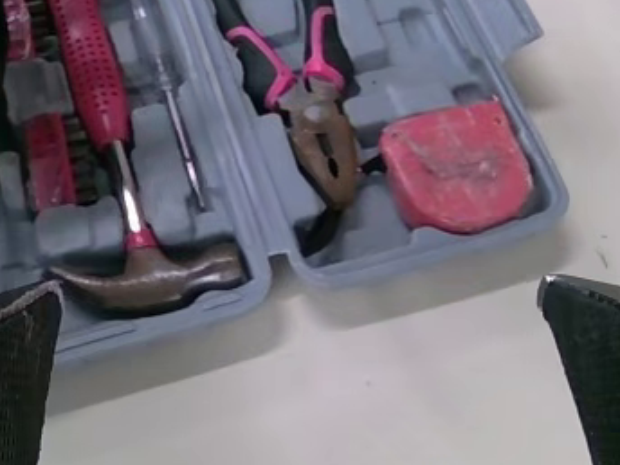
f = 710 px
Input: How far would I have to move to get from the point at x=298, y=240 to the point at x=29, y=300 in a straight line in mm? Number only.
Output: 201
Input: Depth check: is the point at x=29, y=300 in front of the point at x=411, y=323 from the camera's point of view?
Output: yes
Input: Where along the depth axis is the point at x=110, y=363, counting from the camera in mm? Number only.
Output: 268
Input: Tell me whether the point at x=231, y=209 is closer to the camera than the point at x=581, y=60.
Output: yes
